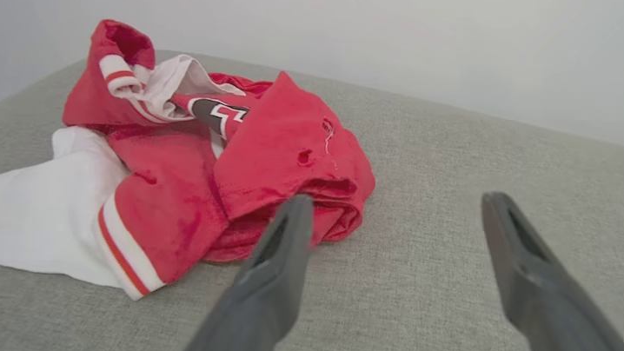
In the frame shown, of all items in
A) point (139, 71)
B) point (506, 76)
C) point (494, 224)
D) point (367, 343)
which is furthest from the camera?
point (506, 76)

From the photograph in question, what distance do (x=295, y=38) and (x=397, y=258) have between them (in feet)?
1.368

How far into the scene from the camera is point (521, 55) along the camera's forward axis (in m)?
0.533

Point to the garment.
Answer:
[192, 182]

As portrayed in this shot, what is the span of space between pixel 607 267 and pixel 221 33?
544mm

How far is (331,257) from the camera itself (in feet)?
0.844

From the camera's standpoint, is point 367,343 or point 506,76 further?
point 506,76

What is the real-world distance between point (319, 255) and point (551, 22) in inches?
18.14

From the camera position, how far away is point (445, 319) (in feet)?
0.742

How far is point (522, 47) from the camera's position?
52.7 cm

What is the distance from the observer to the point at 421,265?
0.830 ft

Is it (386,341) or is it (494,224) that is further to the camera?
(386,341)

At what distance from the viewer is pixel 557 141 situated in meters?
0.377

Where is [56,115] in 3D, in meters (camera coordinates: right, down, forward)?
(-0.203, -0.050, 0.382)

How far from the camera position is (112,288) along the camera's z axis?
0.794 ft

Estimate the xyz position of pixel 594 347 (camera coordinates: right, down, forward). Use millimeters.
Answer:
(41, 26, 58)

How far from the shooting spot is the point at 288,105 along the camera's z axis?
0.287m
